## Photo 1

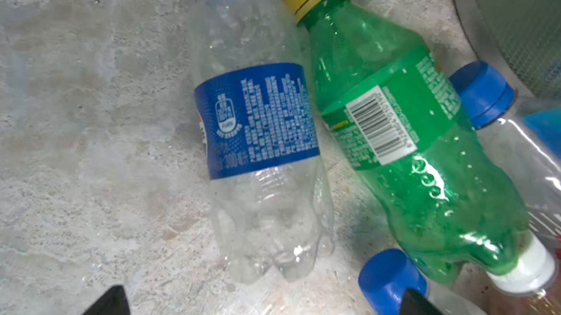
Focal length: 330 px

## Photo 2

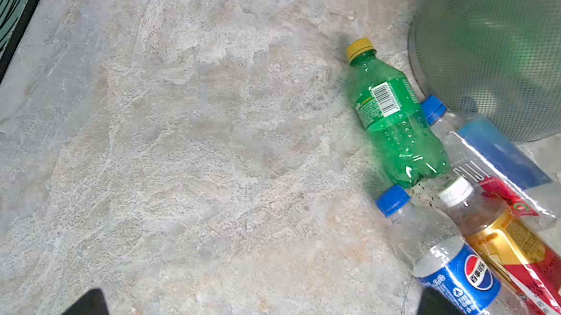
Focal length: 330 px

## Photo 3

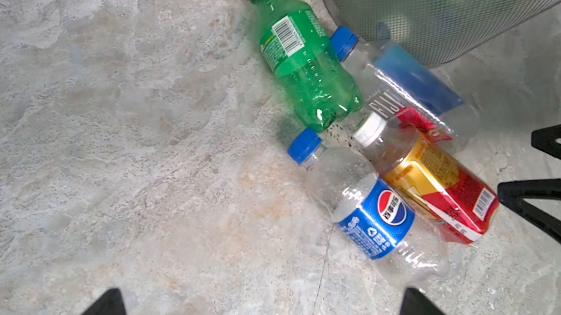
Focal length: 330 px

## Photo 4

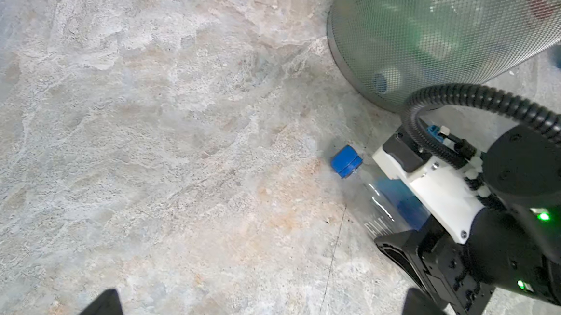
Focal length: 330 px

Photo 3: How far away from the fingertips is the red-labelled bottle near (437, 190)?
23.7 cm
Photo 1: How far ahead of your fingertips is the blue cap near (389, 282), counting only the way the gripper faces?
4.5 cm
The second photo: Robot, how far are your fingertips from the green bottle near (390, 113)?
27.1 cm
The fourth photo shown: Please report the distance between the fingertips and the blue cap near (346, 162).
29.2 cm
